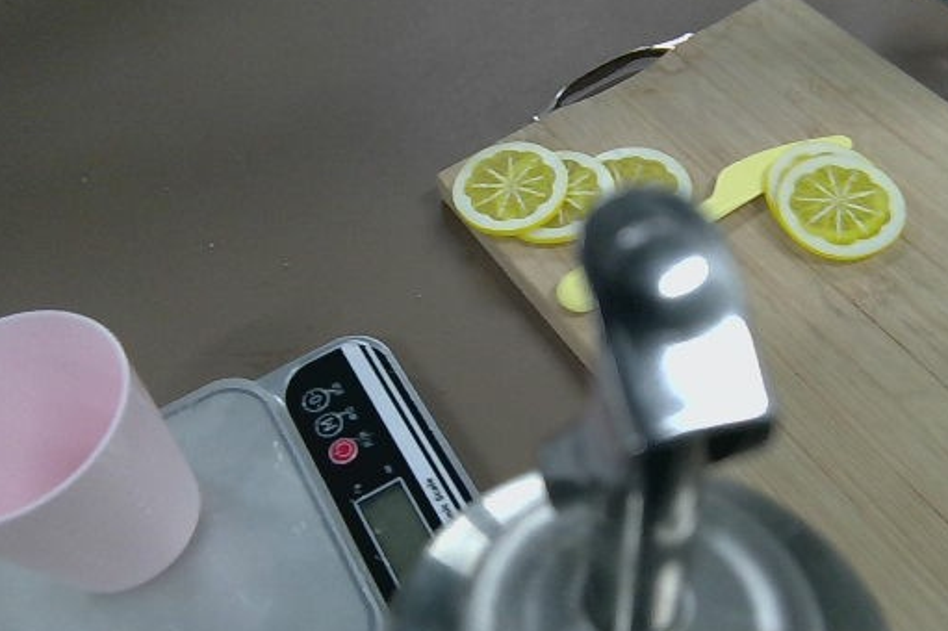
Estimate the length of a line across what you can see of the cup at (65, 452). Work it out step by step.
Physical span: about 8.7 cm
Edge pixels: (65, 312), (65, 581)
Span in the image = 581 - 312 = 269 px
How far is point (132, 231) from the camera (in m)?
0.46
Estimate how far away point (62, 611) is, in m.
0.31
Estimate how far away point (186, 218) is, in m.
0.46
